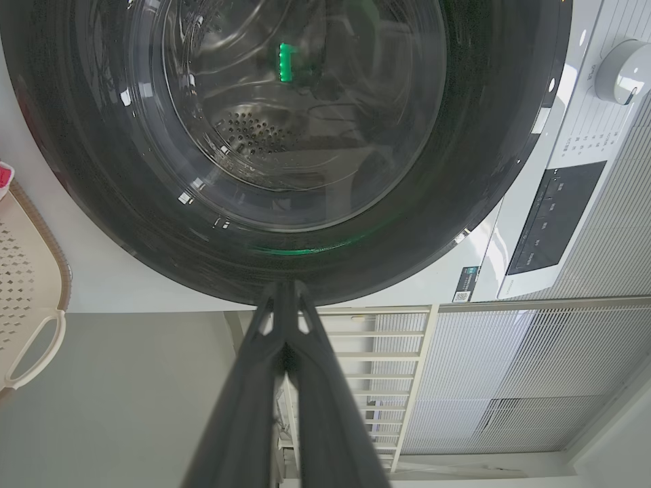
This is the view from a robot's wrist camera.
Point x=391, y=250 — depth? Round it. It's about 37 centimeters away.
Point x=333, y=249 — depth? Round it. It's about 38 centimeters away.
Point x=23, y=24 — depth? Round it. It's about 22 centimeters away.
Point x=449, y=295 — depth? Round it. It's about 48 centimeters away.
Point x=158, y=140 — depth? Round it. It's about 32 centimeters away.
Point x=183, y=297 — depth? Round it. It's about 46 centimeters away.
